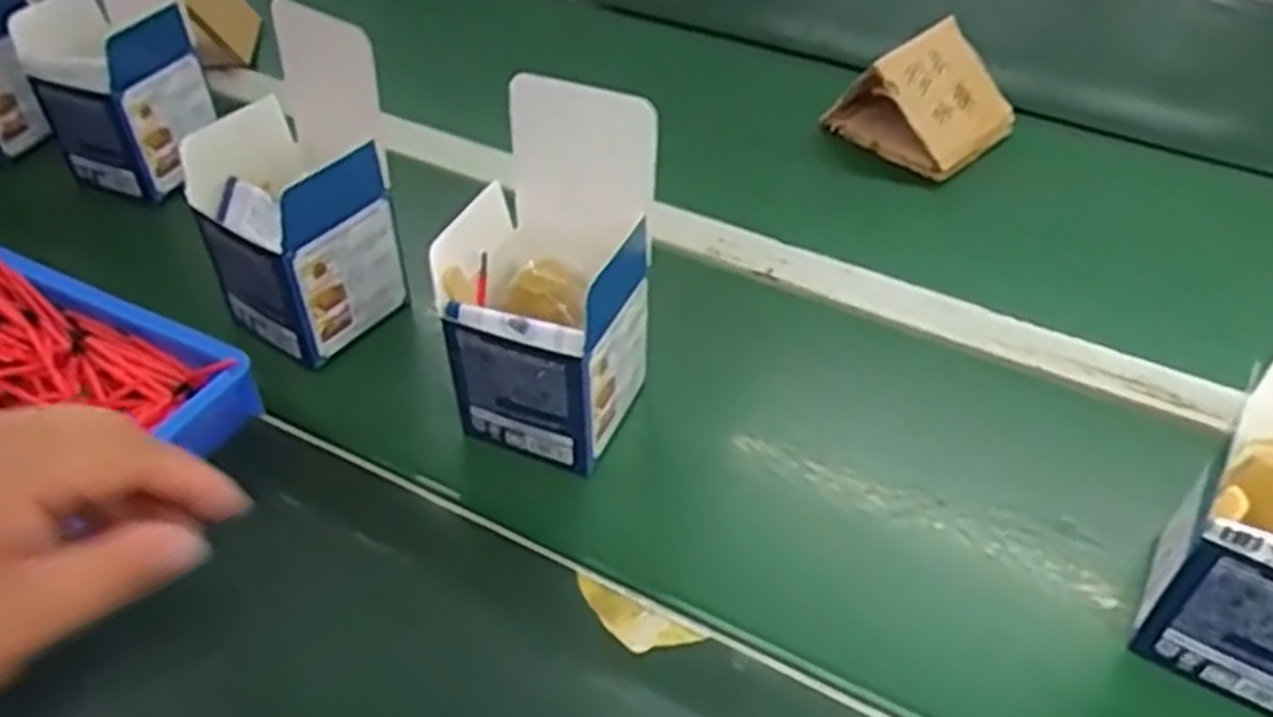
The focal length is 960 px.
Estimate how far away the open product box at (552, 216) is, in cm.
51.3
